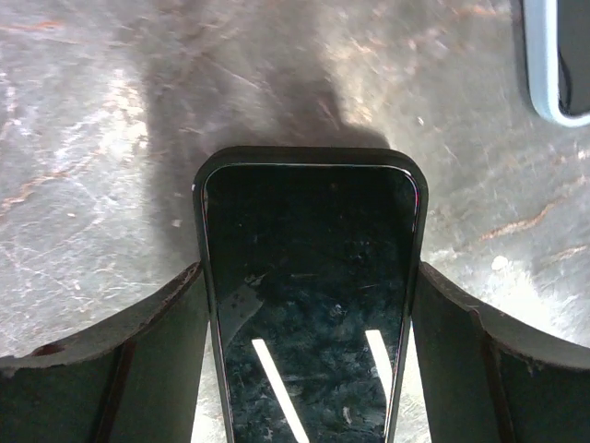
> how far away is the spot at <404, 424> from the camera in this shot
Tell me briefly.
Depth: 209 millimetres.
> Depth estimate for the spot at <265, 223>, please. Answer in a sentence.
The camera is 129 millimetres from the spot at <265, 223>.
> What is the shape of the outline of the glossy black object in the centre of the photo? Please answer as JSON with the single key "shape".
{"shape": "rounded rectangle"}
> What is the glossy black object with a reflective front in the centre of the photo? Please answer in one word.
Phone
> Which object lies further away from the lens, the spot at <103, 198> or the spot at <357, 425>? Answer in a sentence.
I think the spot at <357, 425>.
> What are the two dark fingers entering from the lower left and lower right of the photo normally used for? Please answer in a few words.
Grasping and holding objects
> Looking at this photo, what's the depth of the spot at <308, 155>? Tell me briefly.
Estimated at 125 millimetres.
